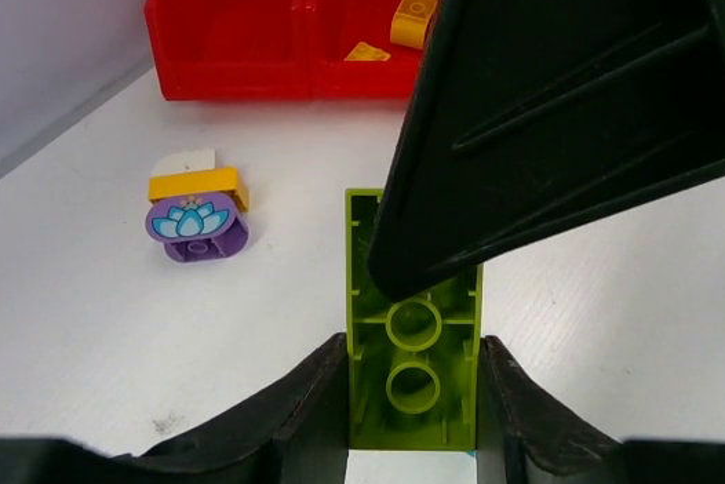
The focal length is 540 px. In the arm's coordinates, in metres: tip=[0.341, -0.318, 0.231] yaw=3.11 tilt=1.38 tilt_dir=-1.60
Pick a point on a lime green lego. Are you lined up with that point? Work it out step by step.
Lime green lego: pixel (412, 348)
Where the gripper would land if lowered vertically: (410, 348)
Error right in the image ≈ 0.001 m
Error up in the image ≈ -0.010 m
Image right, in the arm's axes = (cos(yaw), sin(yaw)) = (cos(3.11), sin(3.11)) = (-1.000, 0.032)
Image up, in the arm's axes = (-sin(yaw), cos(yaw)) = (-0.032, -1.000)
Move = error right · image right + error up · image up = 0.001 · (-1.000, 0.032) + (-0.010) · (-0.032, -1.000) = (-0.001, 0.010) m
Goal = tip + move = (0.341, -0.318) + (-0.001, 0.010) = (0.340, -0.308) m
Length of the move = √((-0.001)² + 0.010²) = 0.010 m
Lined up (within 0.02 m)? 0.010 < 0.02, so yes
